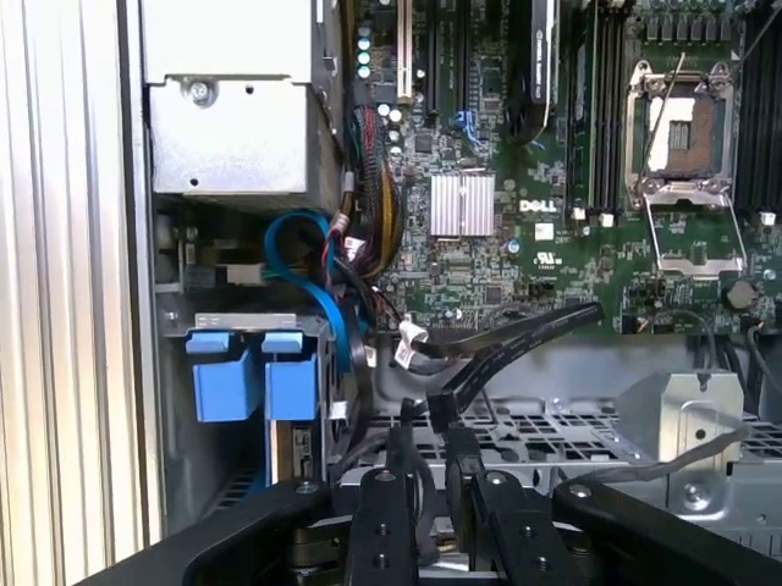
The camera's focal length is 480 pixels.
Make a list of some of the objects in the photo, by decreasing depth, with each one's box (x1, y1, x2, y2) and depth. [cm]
1. corrugated metal panel: [0, 0, 144, 586], 37.0 cm
2. green motherboard: [357, 0, 782, 335], 34.0 cm
3. silver metal bracket: [624, 60, 747, 280], 33.8 cm
4. corrugated metal panel: [430, 175, 495, 237], 33.3 cm
5. black memory slot: [602, 12, 626, 214], 32.9 cm
6. black memory slot: [455, 0, 472, 111], 32.6 cm
7. black memory slot: [425, 0, 442, 116], 32.4 cm
8. silver metal bracket: [616, 371, 743, 515], 27.5 cm
9. multicolored wire bundle: [349, 104, 404, 281], 26.4 cm
10. blue plastic drive latch: [261, 332, 319, 421], 21.1 cm
11. blue plastic drive latch: [186, 332, 263, 422], 21.1 cm

